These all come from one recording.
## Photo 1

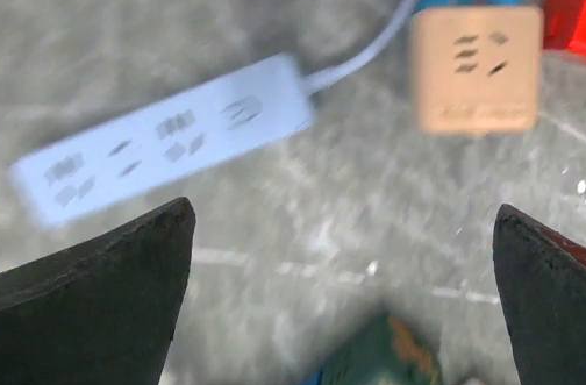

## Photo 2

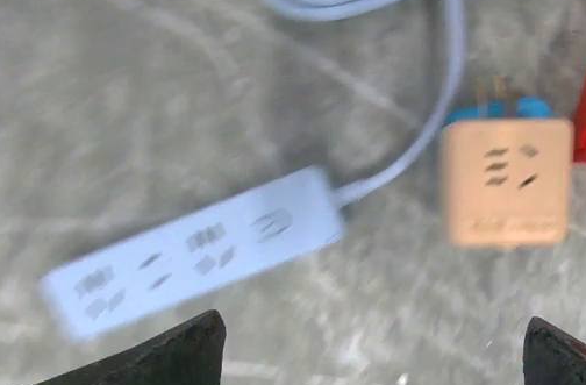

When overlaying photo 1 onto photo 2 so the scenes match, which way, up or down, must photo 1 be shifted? Down.
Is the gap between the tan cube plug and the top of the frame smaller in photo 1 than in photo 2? Yes.
